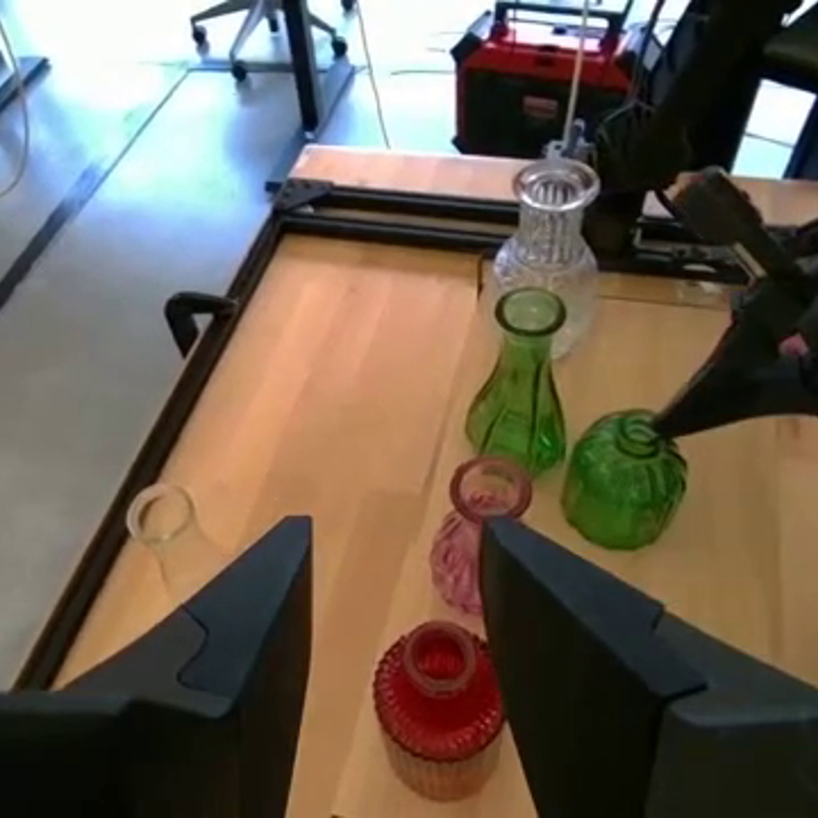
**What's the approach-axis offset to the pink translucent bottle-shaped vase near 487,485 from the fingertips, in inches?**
Something like 8.8 inches.

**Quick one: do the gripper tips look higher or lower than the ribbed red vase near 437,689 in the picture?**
The gripper tips are higher in the picture.

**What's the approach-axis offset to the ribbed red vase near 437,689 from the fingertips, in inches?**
Something like 5.6 inches.

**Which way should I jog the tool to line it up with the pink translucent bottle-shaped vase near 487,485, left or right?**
My answer: right.

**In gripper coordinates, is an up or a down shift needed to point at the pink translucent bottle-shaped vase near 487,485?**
Move down.

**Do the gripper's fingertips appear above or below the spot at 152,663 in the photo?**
The gripper's fingertips appear above the spot at 152,663 in the photo.

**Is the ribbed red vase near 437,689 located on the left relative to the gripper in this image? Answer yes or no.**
No

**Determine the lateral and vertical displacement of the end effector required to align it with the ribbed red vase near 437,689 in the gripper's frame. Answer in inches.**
Go 1.4 inches right and 5.8 inches down.

